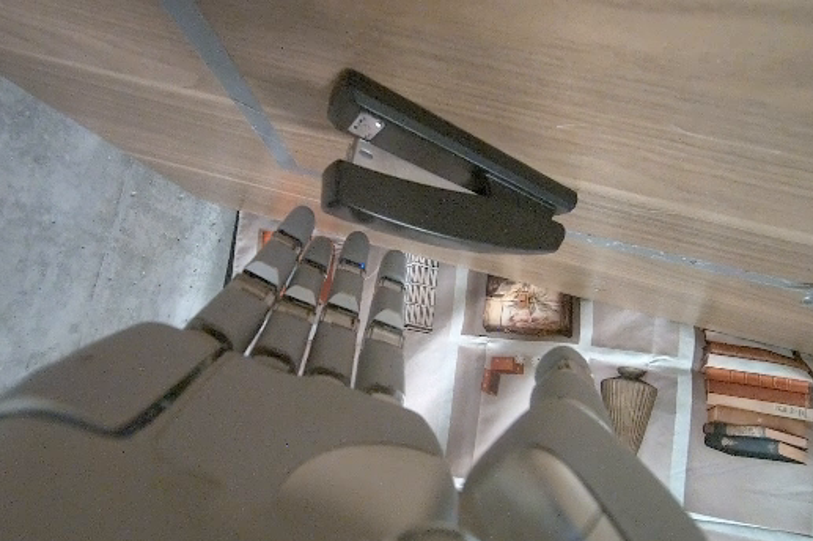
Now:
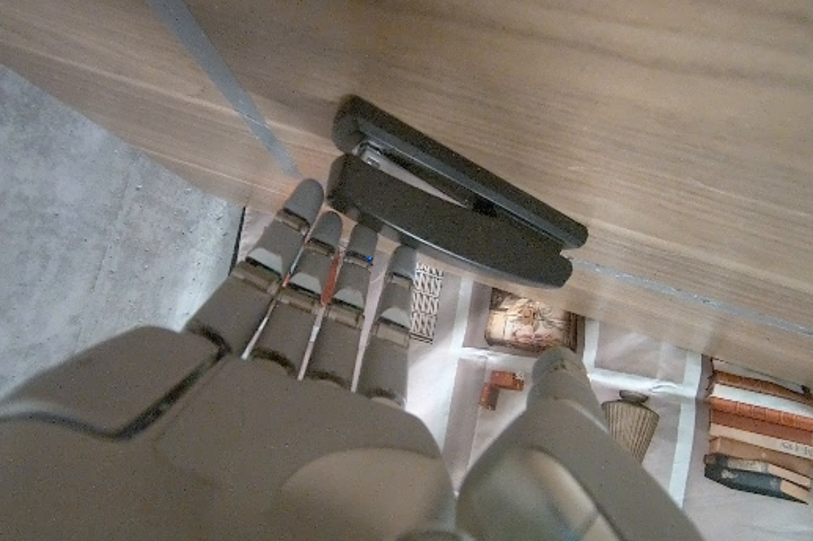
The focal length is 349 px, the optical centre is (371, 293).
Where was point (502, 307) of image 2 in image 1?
[498, 293]
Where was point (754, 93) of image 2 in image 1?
[722, 26]
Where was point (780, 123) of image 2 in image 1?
[748, 55]
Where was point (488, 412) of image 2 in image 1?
[490, 398]
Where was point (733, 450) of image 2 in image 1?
[731, 417]
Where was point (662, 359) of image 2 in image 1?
[657, 334]
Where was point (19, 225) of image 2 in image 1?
[17, 233]
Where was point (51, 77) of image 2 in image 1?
[45, 82]
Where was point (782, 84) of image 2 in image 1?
[747, 13]
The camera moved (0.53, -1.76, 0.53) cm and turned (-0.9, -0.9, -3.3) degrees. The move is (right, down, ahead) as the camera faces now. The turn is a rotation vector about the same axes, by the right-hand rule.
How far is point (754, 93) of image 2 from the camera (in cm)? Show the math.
Match in image 1: (722, 26)
Lens distortion: small, but non-square pixels can throw off triangulation
Depth by eye ≈ 9.1 cm
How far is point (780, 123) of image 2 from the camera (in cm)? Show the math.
Match in image 1: (748, 55)
Lens distortion: small, but non-square pixels can throw off triangulation
Depth by eye ≈ 9.7 cm
